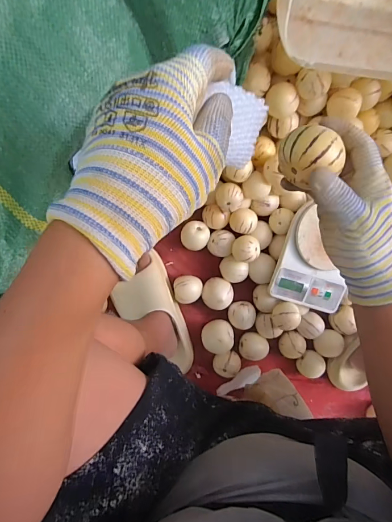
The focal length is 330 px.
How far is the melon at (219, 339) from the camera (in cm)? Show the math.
Endpoints: (217, 319), (217, 354)
Physical span ≈ 7.4 cm
Span in the image = 354 - 319 = 35 px
Distance = focal length * physical span / span in the image = 330 * 7.4 / 35 = 69.8 cm
